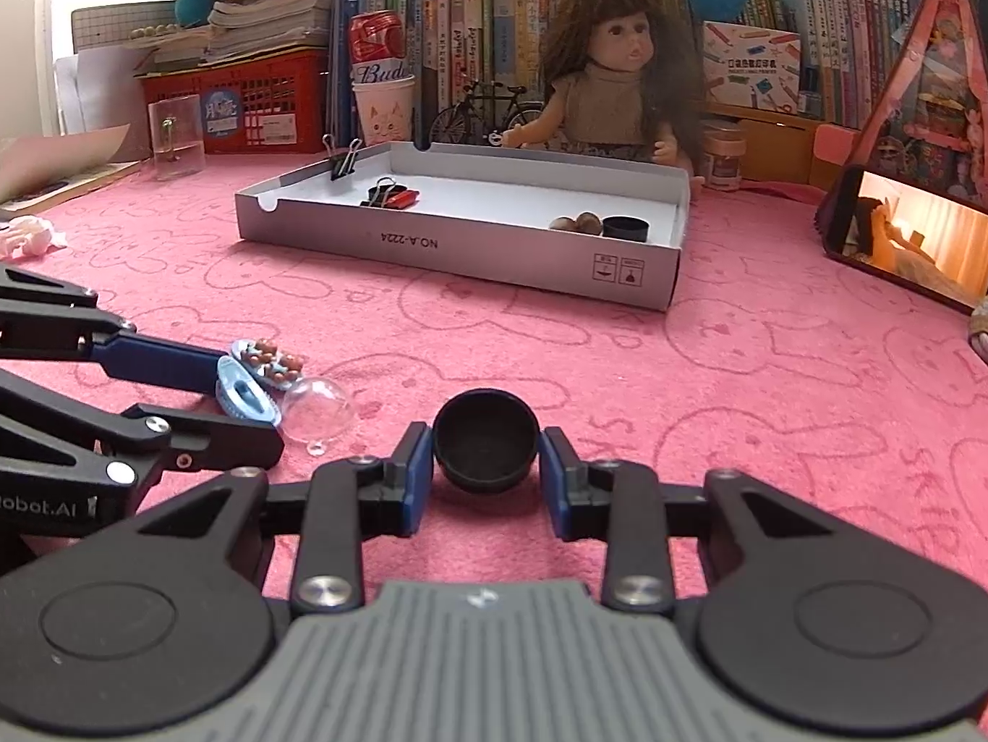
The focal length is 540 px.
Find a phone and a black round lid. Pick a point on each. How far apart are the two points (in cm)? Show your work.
Phone: pixel (939, 245), depth: about 29.5 cm
Black round lid: pixel (484, 432), depth: about 15.3 cm
Difference in the image plane: about 35.0 cm
Depth difference = 29.5 - 15.3 = 14.2 cm
Distance = sqrt(difference in the image plane^2 + depth difference^2) = sqrt(35.0^2 + 14.2^2) = 37.8 cm
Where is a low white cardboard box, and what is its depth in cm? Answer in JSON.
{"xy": [469, 239], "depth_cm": 29.9}
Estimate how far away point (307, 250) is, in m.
0.347
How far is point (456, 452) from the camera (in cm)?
15.1
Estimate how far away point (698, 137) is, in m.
0.510
